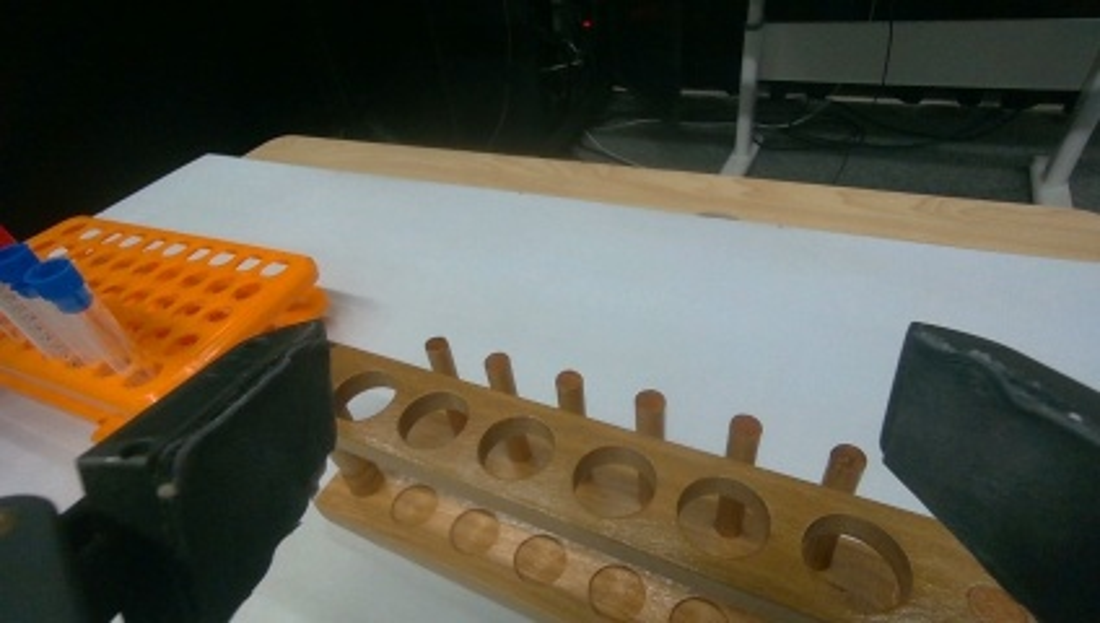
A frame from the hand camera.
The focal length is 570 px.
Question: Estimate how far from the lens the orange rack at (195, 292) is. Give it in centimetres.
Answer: 32.2 cm

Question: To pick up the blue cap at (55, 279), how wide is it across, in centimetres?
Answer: 1.6 cm

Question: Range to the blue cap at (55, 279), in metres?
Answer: 0.224 m

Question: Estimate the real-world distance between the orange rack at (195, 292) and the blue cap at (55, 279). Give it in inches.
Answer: 3.9 in

